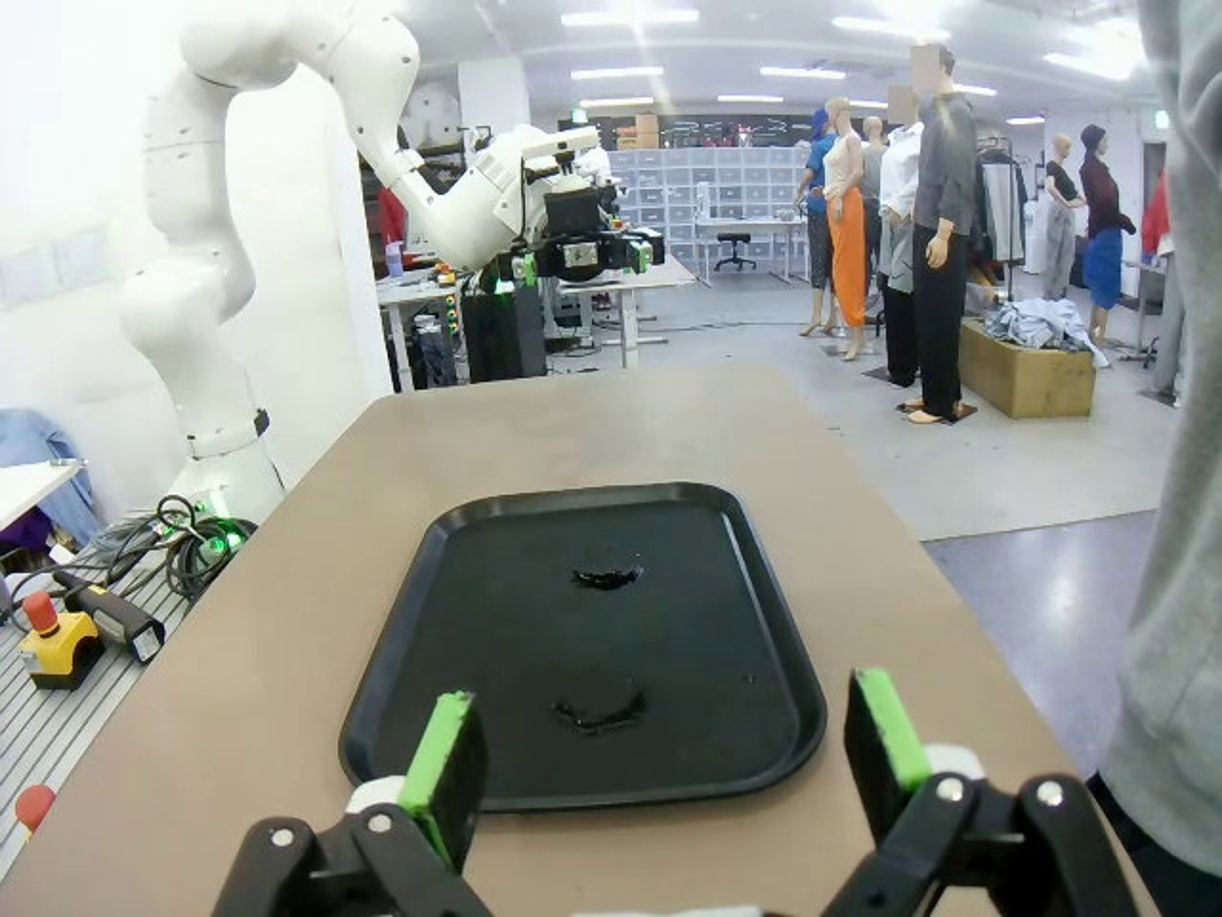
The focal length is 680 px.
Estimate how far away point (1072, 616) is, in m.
1.64
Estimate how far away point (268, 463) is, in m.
0.85
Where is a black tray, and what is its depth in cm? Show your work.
Location: (493, 619)
Opposite edges: (367, 668), (795, 630)
Apparent span = sqrt((795 - 367)^2 + (668 - 630)^2) = 430 px
Physical span ≈ 26.6 cm
Distance from the camera = focal length * physical span / apparent span = 680 * 26.6 / 430 = 42.1 cm
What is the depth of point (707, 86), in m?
5.19
